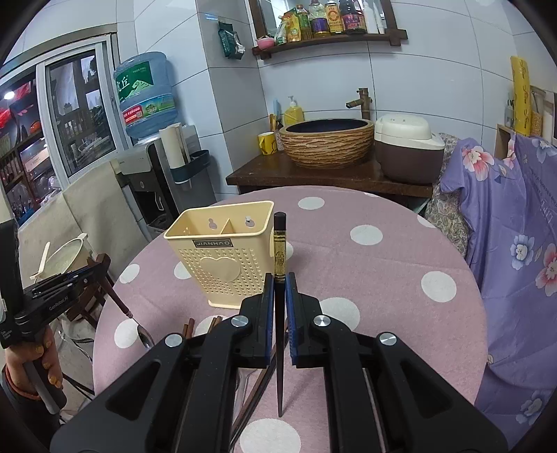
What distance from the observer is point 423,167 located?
49.4cm

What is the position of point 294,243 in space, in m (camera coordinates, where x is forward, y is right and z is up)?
(0.440, 0.032, -0.037)

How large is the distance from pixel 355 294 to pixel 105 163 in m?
1.141

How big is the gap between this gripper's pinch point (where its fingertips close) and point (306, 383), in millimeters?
179

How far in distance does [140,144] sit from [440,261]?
1.070 m

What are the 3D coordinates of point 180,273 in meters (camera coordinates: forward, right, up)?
(0.416, -0.212, -0.103)

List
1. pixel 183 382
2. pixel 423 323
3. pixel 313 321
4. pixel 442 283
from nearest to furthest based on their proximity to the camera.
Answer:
pixel 183 382, pixel 313 321, pixel 423 323, pixel 442 283

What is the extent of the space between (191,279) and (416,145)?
639 millimetres

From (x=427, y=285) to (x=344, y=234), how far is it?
0.660 feet

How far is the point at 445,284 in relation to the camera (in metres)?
0.270

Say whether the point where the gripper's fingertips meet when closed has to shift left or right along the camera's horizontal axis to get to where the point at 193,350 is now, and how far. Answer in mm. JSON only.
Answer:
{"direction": "left", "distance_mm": 31}

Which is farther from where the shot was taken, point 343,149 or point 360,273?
point 343,149

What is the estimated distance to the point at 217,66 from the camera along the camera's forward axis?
693mm

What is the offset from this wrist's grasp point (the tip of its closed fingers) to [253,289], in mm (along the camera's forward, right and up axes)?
(161, -36, -54)

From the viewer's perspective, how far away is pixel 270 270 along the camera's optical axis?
261 mm

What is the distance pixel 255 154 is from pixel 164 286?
0.817m

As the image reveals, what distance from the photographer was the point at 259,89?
0.980 meters

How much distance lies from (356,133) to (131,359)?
2.699 ft

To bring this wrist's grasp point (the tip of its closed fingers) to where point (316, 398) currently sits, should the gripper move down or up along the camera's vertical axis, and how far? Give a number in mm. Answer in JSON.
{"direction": "down", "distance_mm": 168}

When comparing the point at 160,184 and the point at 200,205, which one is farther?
the point at 200,205

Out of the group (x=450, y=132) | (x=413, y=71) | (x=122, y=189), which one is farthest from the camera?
(x=122, y=189)

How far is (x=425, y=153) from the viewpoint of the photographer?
18.21 inches

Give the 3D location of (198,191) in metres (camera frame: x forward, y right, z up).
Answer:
(0.954, -0.378, 0.159)

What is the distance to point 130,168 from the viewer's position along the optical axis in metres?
0.764

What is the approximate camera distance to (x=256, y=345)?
0.065m

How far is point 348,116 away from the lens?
921 mm

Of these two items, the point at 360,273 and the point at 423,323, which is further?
the point at 360,273
